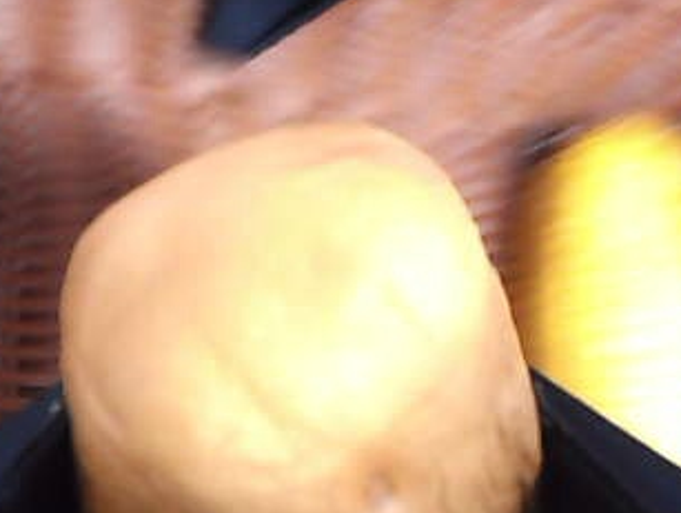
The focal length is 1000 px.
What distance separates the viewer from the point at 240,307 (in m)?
0.098

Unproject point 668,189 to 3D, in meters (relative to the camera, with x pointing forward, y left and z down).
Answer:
(0.268, -0.086, -0.018)

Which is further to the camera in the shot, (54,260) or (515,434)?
(54,260)

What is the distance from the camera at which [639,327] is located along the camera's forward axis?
0.259 m

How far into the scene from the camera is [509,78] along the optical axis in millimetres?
268

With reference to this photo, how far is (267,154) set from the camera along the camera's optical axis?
11.3cm

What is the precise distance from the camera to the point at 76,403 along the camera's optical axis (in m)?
0.106

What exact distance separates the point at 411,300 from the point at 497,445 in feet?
0.063

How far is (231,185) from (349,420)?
0.030 metres

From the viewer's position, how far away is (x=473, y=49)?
10.08 inches

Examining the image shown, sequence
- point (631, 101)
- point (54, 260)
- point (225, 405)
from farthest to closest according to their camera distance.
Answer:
point (631, 101) > point (54, 260) > point (225, 405)

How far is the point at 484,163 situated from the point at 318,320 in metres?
0.195

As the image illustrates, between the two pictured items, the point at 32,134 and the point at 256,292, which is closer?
the point at 256,292

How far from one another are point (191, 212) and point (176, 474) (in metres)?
0.028

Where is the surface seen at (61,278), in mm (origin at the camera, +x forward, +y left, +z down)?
(243, 68, 5)

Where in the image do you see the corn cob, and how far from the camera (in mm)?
(646, 312), 260 mm

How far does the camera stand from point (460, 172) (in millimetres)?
283

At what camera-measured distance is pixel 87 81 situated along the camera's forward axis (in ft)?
0.828
